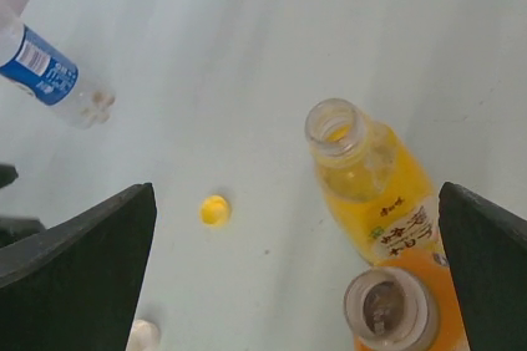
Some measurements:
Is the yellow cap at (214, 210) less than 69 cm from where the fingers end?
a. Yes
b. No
a.
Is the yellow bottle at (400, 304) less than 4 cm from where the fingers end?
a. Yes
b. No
b.
